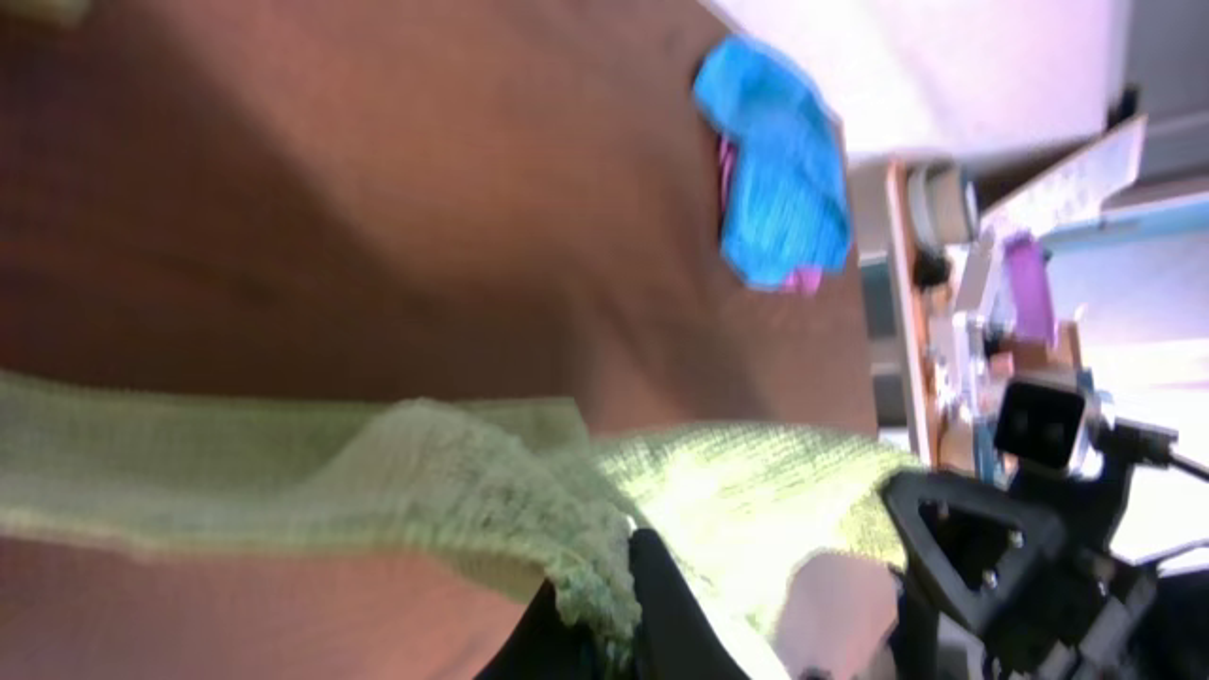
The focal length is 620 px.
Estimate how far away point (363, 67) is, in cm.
31.5
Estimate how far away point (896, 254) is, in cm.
124.7
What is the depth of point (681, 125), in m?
0.573
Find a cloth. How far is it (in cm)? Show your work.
Location: (786, 233)
Endpoints: (752, 40), (794, 273)
Span in the image = √((794 − 752)² + (273 − 40)²) = 237 px
Physical span ≈ 24.9 cm
Depth = focal length × physical span / span in the image = 620 × 24.9 / 237 = 65.1 cm
